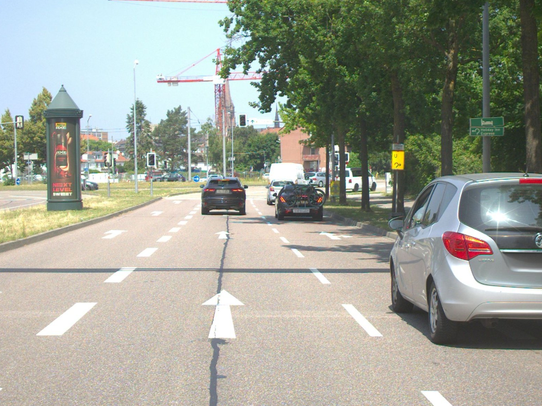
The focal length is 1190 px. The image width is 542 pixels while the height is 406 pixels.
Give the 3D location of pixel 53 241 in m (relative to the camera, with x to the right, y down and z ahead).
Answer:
(-5.15, 0.90, 28.14)

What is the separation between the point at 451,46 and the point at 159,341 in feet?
74.5

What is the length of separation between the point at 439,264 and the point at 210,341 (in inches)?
88.8

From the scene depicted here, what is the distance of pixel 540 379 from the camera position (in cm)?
943

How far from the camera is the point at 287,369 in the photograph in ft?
31.3

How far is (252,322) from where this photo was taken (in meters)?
12.5

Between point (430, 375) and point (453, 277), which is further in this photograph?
point (453, 277)

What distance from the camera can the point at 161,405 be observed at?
7946 mm

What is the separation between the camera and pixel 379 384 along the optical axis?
896cm

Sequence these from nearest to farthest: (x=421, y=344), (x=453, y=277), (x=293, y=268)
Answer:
1. (x=453, y=277)
2. (x=421, y=344)
3. (x=293, y=268)

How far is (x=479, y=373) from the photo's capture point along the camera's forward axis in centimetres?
942

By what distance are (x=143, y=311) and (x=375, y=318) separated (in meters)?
2.66

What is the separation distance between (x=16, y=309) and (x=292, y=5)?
28.0m

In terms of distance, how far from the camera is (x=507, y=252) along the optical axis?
9734 millimetres

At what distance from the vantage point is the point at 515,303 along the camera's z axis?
977 centimetres

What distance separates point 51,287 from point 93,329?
4788 mm

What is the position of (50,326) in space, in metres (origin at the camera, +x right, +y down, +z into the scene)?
(-2.27, 1.26, 12.24)

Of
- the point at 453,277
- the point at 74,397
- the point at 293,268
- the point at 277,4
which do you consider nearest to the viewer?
the point at 74,397

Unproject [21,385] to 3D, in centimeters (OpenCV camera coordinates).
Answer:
(-183, 133, 872)

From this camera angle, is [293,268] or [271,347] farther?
[293,268]

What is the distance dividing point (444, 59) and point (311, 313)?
2284 cm

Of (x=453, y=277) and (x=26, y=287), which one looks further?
(x=26, y=287)

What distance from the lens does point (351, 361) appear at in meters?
9.92
